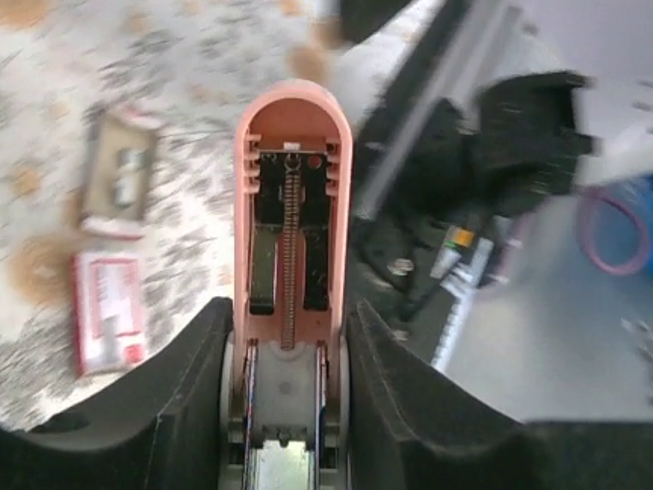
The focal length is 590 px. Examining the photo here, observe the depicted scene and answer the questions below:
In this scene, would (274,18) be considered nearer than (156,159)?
No

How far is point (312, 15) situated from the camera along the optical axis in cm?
49.2

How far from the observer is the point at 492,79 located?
0.623 metres

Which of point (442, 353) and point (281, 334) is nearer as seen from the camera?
point (281, 334)

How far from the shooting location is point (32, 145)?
333 mm

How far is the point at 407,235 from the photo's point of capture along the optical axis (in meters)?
0.480

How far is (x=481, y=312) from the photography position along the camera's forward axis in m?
0.524

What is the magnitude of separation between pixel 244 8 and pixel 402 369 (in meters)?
0.416

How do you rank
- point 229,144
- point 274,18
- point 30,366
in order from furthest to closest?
point 274,18 → point 229,144 → point 30,366

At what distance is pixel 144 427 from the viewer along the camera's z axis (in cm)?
6.8

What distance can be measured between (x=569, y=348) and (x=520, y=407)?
0.329 ft

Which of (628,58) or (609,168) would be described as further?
(628,58)

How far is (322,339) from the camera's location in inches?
4.86

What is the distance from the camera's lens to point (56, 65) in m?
0.352

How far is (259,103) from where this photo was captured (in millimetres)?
108

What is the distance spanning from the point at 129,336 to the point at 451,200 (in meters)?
0.272

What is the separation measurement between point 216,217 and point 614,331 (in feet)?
1.528

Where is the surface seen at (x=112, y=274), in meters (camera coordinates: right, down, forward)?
(-0.120, 0.016, 0.325)

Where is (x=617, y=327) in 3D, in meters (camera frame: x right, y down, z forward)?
(0.313, 0.088, 0.645)

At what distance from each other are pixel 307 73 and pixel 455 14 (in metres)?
0.239

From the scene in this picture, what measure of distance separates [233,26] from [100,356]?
26.5 cm

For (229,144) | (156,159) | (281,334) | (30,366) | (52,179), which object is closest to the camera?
(281,334)

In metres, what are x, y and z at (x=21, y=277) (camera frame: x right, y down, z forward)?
(-0.167, 0.018, 0.314)
